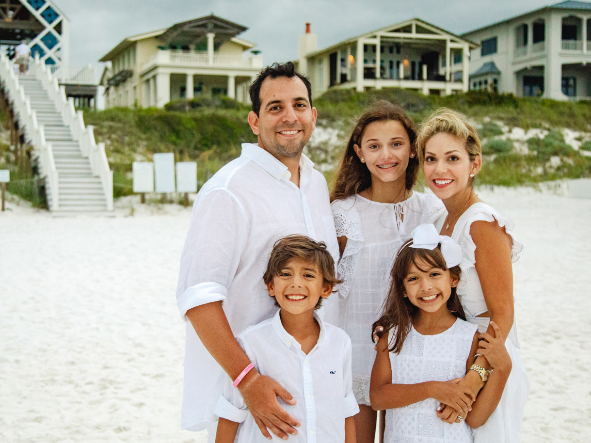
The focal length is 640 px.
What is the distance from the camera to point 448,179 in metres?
2.66

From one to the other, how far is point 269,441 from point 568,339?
571cm

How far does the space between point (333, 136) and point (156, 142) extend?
7.36 m

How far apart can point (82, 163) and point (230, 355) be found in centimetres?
1721

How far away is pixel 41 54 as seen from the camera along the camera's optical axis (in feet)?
92.7

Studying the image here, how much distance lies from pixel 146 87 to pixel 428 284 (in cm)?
3527

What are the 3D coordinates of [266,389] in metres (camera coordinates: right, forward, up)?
(-0.10, 2.20, -0.58)

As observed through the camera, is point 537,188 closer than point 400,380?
No

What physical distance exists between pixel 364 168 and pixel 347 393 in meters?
1.08

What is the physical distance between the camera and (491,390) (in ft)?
7.89

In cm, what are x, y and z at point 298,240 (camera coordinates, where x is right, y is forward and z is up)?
(1, 231, -7)

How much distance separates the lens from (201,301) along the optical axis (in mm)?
2195

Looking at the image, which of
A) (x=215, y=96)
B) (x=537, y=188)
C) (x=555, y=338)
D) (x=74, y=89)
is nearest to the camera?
(x=555, y=338)

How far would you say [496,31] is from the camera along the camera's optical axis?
132 feet

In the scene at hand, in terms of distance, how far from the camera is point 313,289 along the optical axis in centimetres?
227

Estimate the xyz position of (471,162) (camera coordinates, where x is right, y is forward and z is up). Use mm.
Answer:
(732, 2727, 246)

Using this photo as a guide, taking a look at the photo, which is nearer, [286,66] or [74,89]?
[286,66]

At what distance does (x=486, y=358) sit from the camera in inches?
94.8

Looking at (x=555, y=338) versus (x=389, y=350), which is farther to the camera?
(x=555, y=338)

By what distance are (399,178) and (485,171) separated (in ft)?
68.7

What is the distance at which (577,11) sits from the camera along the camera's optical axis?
37.0 metres

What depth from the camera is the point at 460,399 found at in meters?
2.39

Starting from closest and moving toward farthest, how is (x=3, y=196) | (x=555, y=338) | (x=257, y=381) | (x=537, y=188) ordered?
(x=257, y=381)
(x=555, y=338)
(x=3, y=196)
(x=537, y=188)
